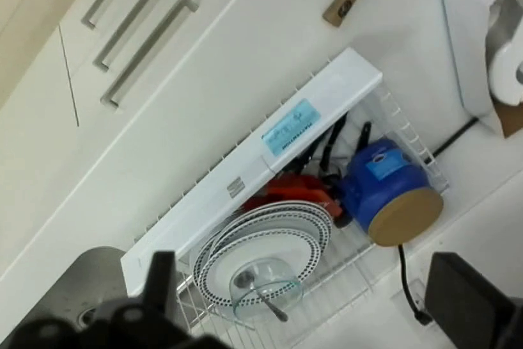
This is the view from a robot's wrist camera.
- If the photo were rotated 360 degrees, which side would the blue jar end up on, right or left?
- Right
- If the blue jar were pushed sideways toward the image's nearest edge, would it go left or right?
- Right
